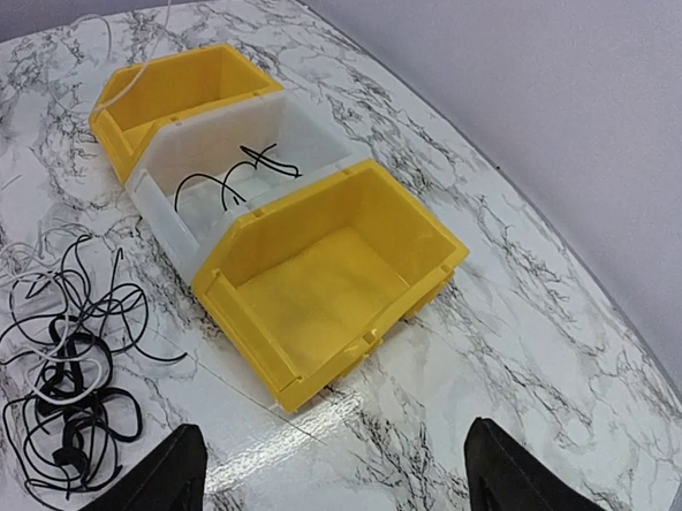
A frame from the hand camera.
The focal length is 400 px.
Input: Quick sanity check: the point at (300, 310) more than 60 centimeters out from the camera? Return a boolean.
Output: false
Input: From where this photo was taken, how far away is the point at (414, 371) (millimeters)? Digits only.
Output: 320
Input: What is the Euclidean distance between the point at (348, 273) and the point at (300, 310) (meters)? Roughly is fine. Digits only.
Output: 0.06
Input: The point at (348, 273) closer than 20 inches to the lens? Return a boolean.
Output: true
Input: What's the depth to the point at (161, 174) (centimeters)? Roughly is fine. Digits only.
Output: 32
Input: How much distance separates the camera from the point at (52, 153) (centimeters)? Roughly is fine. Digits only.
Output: 35
